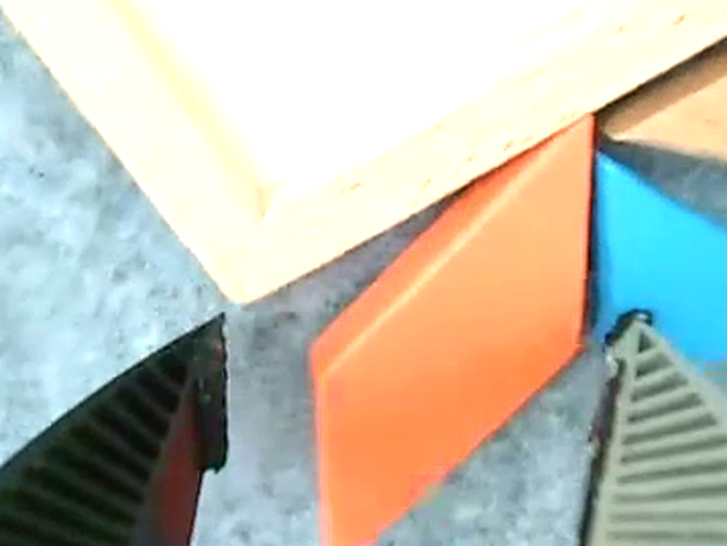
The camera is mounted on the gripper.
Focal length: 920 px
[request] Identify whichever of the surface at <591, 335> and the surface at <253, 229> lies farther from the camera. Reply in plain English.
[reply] That would be the surface at <591, 335>.
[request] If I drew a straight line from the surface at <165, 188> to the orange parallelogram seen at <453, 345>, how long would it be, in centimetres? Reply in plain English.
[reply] Best guess: 4.1 centimeters.
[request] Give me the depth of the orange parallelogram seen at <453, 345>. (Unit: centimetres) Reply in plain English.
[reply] Estimated at 11.8 centimeters.
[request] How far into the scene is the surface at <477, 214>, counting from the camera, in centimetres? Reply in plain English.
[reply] Around 11.1 centimeters.
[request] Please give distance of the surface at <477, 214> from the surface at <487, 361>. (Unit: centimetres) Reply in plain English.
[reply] approx 2.0 centimeters
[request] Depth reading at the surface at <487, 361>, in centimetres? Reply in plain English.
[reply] Roughly 12.0 centimeters.
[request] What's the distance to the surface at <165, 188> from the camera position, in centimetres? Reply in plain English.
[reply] About 10.3 centimeters.
